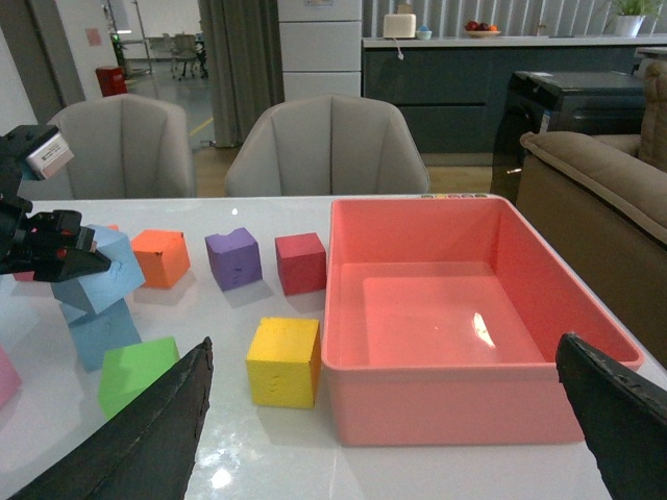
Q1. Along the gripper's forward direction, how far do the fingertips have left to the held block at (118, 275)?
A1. 283 mm

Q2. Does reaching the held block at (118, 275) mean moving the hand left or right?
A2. left

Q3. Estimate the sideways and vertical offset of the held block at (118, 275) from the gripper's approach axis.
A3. 233 mm left / 163 mm down

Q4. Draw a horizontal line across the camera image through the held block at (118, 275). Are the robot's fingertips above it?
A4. no

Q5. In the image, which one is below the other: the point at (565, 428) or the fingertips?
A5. the point at (565, 428)

